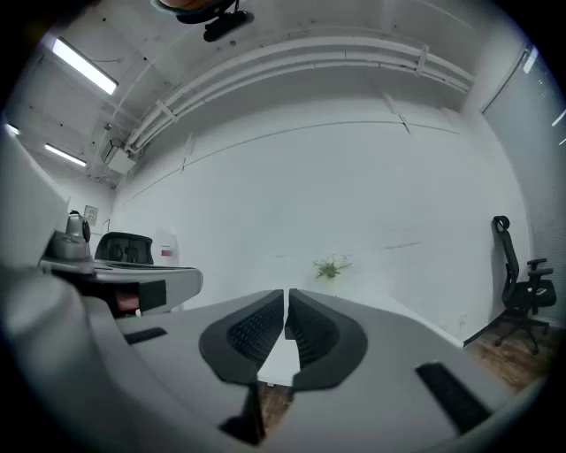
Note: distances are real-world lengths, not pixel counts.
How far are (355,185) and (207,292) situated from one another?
132.9 cm

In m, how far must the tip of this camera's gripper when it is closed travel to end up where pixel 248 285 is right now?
0.84

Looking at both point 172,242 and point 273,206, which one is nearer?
point 273,206

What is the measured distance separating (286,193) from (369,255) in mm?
653

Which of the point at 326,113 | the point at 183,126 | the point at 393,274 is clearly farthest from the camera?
the point at 183,126

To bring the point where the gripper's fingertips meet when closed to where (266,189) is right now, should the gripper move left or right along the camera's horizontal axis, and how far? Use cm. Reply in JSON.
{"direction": "left", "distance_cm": 12.9}

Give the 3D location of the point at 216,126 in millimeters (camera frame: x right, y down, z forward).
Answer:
(-825, -1185, 1273)

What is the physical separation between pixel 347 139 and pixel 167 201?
1878 mm

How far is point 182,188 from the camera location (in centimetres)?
117.3

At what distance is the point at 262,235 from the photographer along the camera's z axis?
87.6cm

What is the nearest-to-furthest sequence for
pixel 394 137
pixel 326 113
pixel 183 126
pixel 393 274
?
pixel 393 274 < pixel 394 137 < pixel 326 113 < pixel 183 126

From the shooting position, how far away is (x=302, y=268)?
0.78 metres

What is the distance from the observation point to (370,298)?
0.66m

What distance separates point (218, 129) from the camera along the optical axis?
4.064 ft

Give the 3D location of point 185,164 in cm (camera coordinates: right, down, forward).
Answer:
(-115.7, -70.9, 125.4)

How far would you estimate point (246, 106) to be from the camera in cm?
123.6

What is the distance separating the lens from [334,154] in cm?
87.7

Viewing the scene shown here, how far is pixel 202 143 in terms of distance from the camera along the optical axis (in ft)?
4.12

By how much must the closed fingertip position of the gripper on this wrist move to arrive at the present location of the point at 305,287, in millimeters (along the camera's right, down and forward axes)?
(126, 315, 648)

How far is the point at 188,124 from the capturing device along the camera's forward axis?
1486mm

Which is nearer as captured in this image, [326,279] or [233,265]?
[326,279]

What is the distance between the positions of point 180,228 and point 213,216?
0.42 metres

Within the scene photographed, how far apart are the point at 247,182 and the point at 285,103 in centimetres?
98.1

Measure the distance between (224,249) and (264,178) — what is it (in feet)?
1.98

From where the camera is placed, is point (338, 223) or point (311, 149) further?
point (311, 149)

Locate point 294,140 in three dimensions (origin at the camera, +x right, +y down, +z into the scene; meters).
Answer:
(0.068, -0.690, 0.976)

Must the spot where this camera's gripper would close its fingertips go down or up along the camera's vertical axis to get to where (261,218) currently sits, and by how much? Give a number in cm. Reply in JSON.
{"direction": "up", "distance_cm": 10.4}
